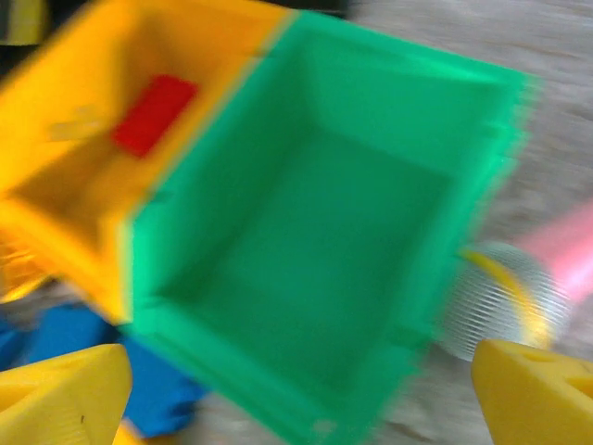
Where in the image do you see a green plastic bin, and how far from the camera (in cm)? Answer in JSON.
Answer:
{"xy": [314, 241], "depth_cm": 21.4}

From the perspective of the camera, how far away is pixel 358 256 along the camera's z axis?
20.6 cm

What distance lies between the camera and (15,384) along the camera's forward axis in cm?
7.1

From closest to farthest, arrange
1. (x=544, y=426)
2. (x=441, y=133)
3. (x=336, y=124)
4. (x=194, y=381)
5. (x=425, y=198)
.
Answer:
1. (x=544, y=426)
2. (x=194, y=381)
3. (x=441, y=133)
4. (x=425, y=198)
5. (x=336, y=124)

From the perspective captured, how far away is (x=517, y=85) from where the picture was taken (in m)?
0.15

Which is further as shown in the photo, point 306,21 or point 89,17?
point 89,17

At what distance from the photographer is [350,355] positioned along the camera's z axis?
18.2cm

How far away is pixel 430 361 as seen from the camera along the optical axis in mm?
183

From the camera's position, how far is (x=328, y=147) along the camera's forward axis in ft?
0.78

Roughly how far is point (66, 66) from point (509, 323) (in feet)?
0.85

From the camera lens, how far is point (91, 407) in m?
0.08

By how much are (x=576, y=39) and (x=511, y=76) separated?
15.5 cm

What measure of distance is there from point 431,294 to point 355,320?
75 millimetres

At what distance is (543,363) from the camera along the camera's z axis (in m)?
0.07

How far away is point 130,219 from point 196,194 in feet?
0.10

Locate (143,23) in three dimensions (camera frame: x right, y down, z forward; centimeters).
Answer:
(-10.1, -13.0, 23.3)

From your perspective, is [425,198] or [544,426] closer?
[544,426]

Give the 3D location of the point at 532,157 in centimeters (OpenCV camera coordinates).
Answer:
(14.4, -4.0, 22.0)
